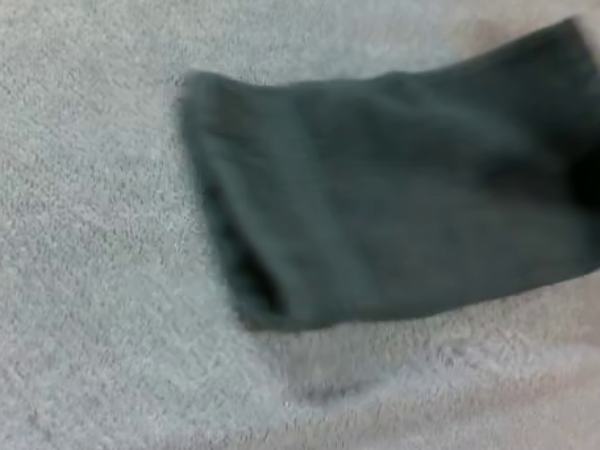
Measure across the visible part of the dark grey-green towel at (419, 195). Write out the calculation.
Real span ~ 14.0 cm
Edges: (402, 72), (436, 312)
Span in pixels = sqrt((436 - 402)**2 + (312 - 72)**2) = 242 px
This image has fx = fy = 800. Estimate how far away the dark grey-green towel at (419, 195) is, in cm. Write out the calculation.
Distance from the camera = focal length * real span / span in pixels = 800 * 14.0 / 242 = 46.3 cm
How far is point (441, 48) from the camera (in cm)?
49.3
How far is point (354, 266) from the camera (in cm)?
40.6
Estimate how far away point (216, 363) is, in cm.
35.4
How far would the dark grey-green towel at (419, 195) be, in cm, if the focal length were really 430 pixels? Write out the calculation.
Distance from the camera = focal length * real span / span in pixels = 430 * 14.0 / 242 = 24.9 cm
